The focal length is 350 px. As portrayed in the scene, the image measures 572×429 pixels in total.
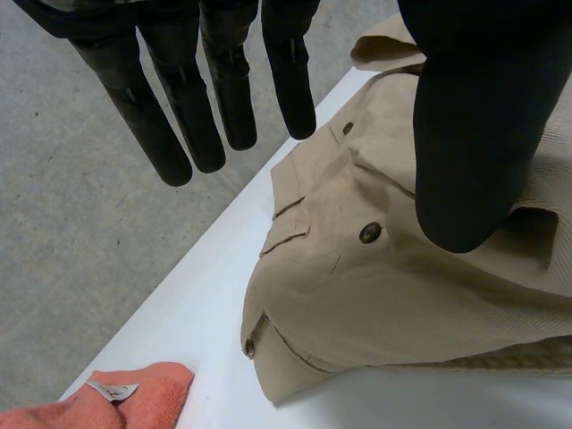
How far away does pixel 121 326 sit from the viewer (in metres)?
0.586

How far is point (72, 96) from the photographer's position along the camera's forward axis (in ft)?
1.801

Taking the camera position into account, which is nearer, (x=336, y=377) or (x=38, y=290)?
(x=336, y=377)

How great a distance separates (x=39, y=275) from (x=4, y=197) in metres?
0.125

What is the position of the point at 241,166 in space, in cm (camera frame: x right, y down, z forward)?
(-8.8, -9.9, 68.3)

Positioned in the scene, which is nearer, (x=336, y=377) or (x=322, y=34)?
(x=336, y=377)

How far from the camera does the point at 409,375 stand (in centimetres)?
17.6

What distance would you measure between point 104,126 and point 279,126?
32.1 cm

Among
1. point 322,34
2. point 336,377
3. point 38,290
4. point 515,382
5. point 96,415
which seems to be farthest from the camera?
point 322,34

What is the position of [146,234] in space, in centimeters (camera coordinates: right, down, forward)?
(-24.3, 3.0, 60.5)

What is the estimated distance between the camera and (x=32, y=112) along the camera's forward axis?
526 mm

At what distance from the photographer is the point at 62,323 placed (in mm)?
548

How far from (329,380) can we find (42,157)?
0.550 m

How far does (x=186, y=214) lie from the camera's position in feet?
2.088

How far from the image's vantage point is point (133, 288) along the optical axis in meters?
0.597

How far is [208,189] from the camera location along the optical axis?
25.76 inches

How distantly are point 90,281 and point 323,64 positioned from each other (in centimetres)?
62.0

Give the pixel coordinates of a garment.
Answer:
(116,407)
